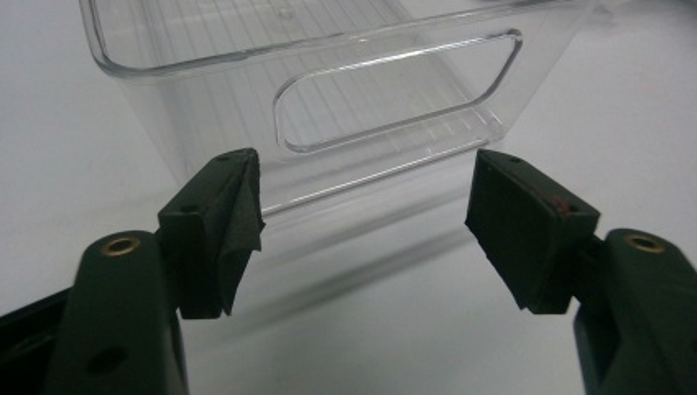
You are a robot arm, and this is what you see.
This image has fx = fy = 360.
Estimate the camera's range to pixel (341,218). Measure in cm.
Approx. 15.3 cm
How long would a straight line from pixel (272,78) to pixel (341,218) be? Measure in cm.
Approx. 7.6 cm
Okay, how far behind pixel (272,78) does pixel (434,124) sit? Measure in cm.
Approx. 9.5 cm
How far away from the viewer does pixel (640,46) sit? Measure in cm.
Approx. 24.3 cm
